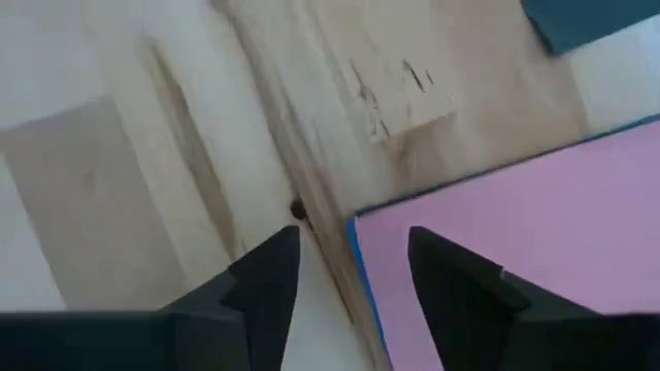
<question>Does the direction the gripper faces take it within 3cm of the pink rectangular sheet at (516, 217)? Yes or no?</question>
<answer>no</answer>
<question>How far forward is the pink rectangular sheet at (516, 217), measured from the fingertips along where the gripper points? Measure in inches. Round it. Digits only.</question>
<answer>1</answer>
